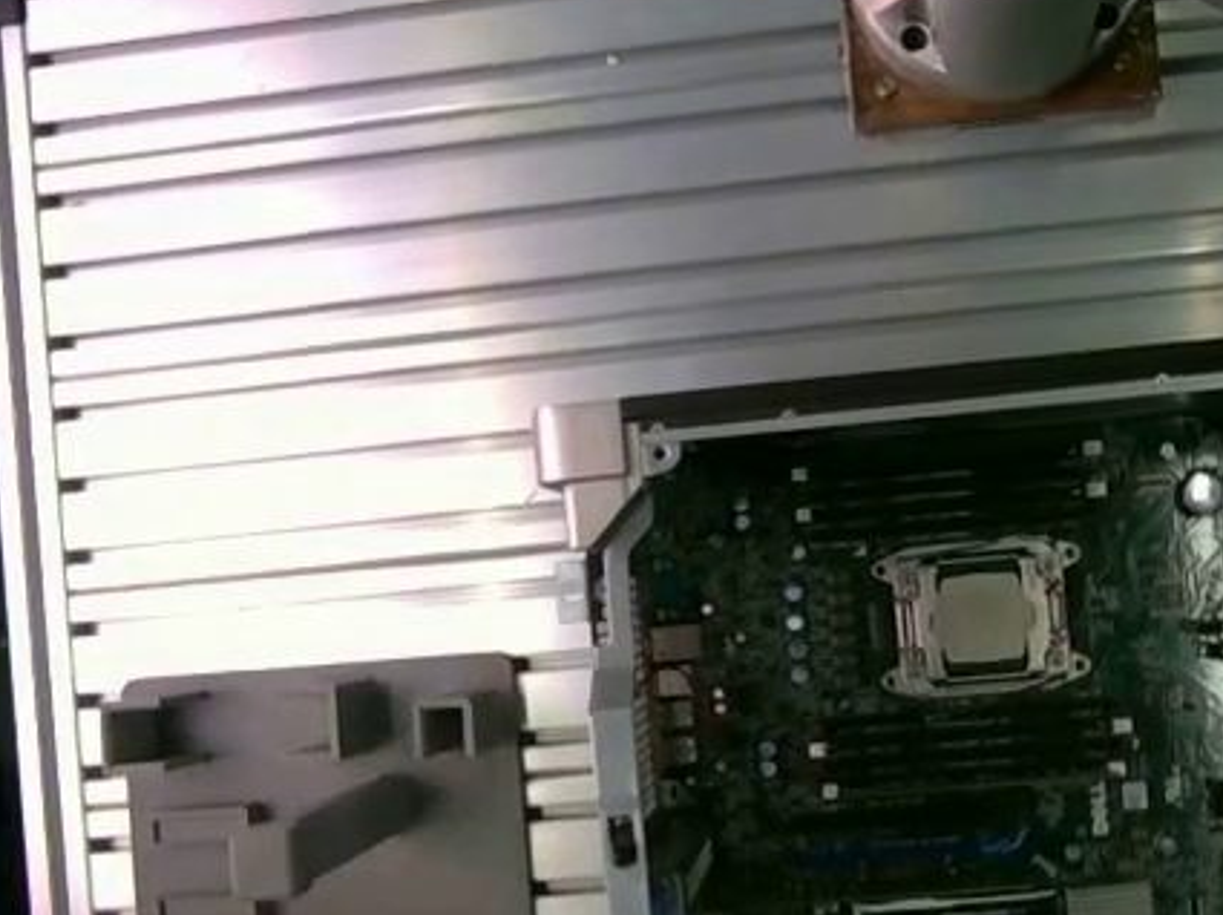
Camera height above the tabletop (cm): 58.3
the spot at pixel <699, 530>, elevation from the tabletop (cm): 2.1
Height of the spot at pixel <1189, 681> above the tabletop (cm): 1.8
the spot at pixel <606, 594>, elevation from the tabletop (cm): 15.0
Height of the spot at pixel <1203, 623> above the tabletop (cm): 2.0
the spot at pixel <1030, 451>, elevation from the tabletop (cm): 2.2
